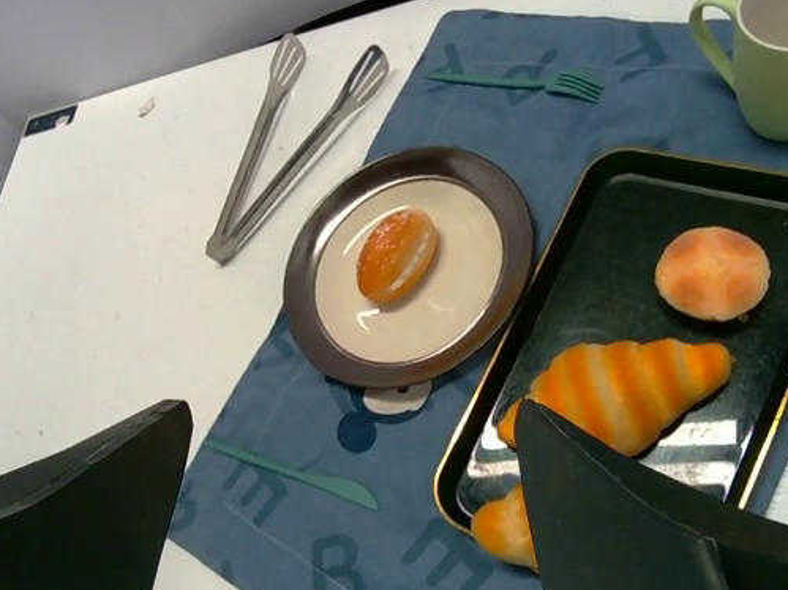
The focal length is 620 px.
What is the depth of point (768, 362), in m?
0.397
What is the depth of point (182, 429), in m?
0.144
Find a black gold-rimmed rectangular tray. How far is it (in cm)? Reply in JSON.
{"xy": [607, 265], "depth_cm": 46.7}
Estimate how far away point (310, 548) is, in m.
0.490
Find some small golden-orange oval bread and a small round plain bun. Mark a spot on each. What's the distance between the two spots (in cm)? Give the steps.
Small golden-orange oval bread: at (397, 254), depth ≈ 50.0 cm
Small round plain bun: at (712, 270), depth ≈ 39.6 cm
Difference in the image plane ≈ 20.2 cm
Depth difference = 50.0 - 39.6 = 10.4 cm
Straight-line distance = √(difference in the image plane² + depth difference²) = √(20.2² + 10.4²) = 22.7 cm
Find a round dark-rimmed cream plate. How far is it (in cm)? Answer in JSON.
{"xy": [465, 297], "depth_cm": 49.8}
